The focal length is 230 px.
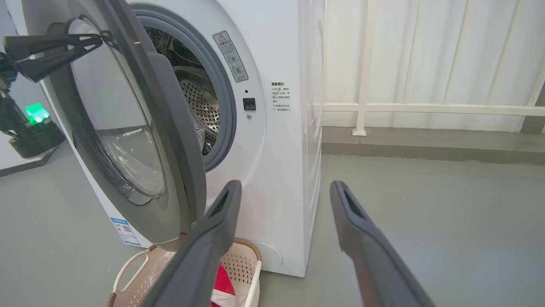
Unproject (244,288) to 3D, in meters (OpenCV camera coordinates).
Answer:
(-0.076, 0.357, 0.569)

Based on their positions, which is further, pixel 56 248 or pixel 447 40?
pixel 447 40

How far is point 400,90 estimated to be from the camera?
1.246m

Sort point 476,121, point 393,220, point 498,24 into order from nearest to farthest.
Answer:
point 393,220, point 498,24, point 476,121

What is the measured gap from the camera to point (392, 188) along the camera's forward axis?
0.937 metres

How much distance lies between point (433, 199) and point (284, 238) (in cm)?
68.8

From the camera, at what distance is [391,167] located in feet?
3.583

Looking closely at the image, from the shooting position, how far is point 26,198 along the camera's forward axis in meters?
1.110

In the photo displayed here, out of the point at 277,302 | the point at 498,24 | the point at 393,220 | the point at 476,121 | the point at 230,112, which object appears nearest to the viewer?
the point at 230,112

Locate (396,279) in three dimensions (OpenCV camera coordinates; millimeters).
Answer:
(35, 35, 59)

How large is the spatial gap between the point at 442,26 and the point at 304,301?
1350 mm

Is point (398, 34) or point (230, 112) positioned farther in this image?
point (398, 34)

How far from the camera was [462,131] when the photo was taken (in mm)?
1239

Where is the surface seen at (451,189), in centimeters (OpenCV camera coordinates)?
(74.2, 14.8, 88.9)

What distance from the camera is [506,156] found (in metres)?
1.011

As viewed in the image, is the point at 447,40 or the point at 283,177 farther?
the point at 447,40

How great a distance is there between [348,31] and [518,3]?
709 mm

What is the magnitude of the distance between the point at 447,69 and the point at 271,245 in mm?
1267

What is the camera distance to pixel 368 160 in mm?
1173

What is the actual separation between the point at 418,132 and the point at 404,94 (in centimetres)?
23.8

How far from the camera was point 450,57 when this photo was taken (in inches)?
43.82

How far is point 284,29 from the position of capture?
1.101 ft

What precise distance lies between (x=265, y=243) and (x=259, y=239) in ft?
0.062
